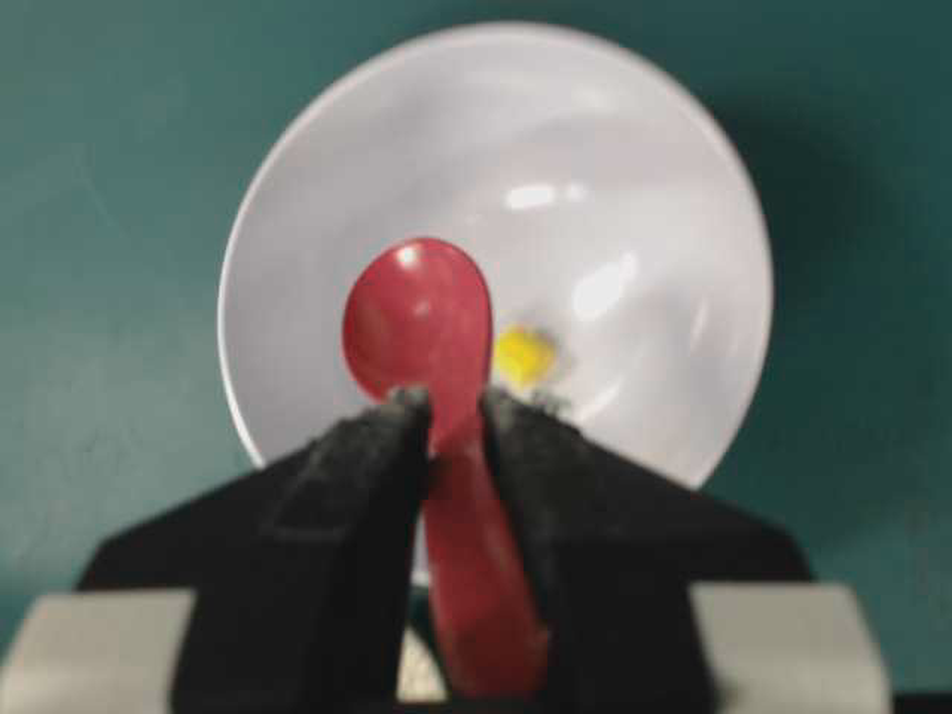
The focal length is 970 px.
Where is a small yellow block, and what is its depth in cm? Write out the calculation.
Location: (524, 356)
Edge pixels: (502, 335), (543, 376)
Size in the image = sqrt((543 - 502)^2 + (376 - 335)^2) = 58 px
Real size ≈ 1.8 cm
Depth = focal length * real size / size in the image = 970 * 1.8 / 58 = 30.1 cm
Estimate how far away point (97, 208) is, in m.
0.373
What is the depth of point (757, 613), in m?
0.079
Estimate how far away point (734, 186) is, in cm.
23.2
